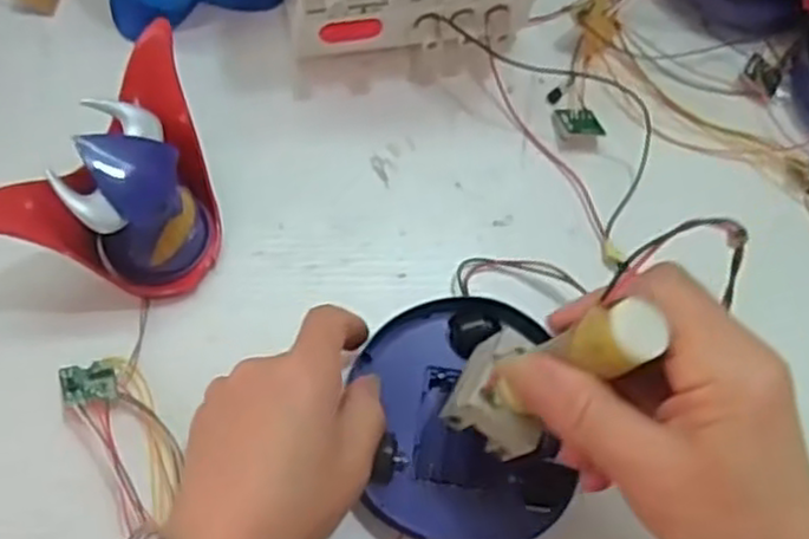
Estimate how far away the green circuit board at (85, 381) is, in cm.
39.0
